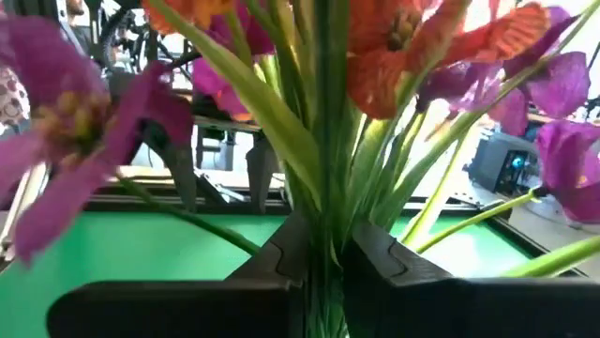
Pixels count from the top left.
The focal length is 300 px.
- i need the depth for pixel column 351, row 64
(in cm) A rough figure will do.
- 8 centimeters
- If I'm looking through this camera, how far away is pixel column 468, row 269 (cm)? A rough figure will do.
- 43 centimeters
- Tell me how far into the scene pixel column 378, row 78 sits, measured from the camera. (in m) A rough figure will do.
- 0.07 meters
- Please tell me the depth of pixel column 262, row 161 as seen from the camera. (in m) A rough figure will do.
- 0.30 meters
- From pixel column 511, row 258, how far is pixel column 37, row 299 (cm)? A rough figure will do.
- 62 centimeters
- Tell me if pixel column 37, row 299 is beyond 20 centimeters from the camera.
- yes
